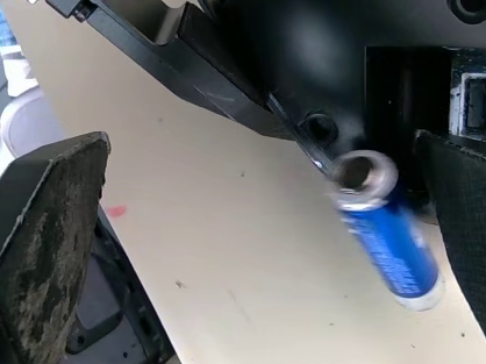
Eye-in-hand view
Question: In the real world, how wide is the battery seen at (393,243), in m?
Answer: 0.012 metres.

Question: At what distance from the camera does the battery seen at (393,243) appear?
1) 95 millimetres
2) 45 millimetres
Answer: 1

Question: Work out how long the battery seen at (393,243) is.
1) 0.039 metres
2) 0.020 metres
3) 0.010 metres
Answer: 1

